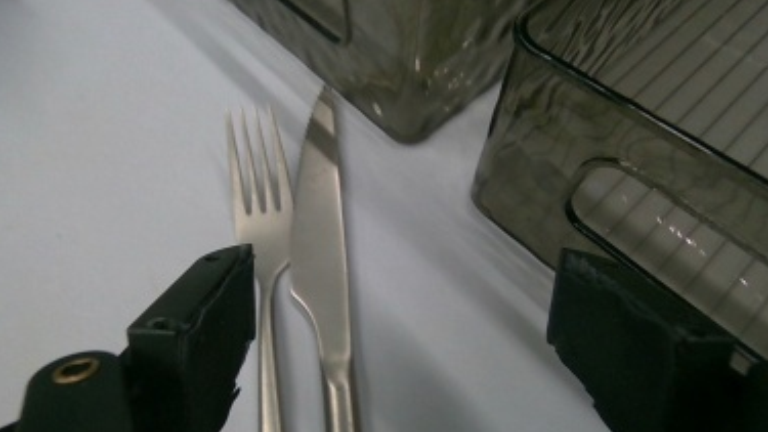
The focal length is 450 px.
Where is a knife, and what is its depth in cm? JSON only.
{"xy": [318, 254], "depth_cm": 16.6}
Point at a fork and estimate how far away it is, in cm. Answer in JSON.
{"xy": [263, 216], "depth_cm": 17.6}
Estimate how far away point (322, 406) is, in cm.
14.4
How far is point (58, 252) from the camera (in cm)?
17.4
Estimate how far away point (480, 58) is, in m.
0.173
